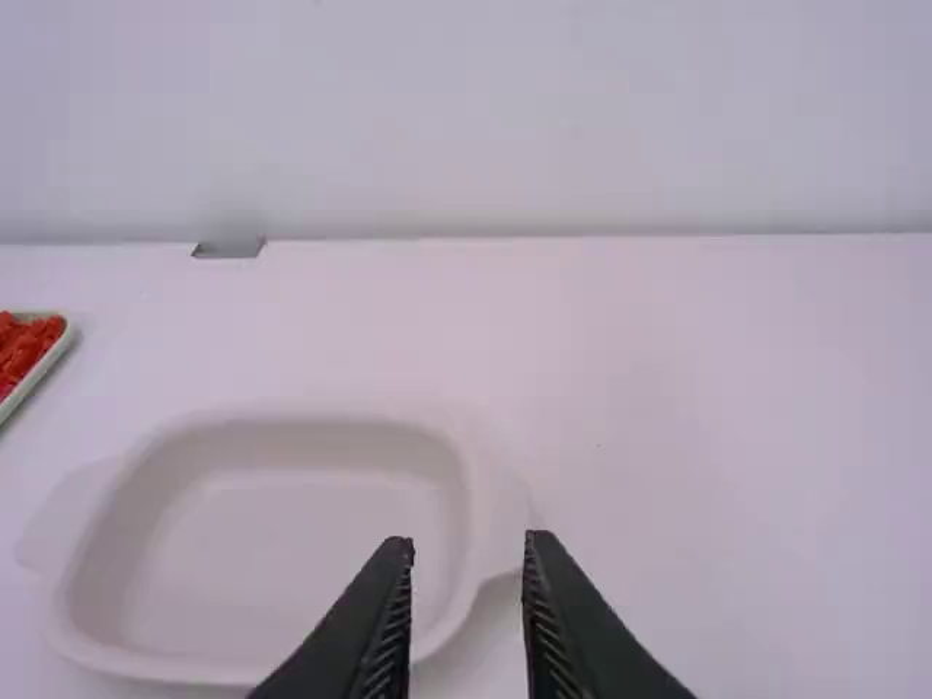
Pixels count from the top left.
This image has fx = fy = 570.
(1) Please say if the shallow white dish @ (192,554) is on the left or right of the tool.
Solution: left
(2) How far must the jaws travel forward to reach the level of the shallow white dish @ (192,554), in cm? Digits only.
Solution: 15.2
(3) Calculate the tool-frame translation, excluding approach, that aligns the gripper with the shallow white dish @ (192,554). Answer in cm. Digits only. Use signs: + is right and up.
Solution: (-14.6, -15.1)
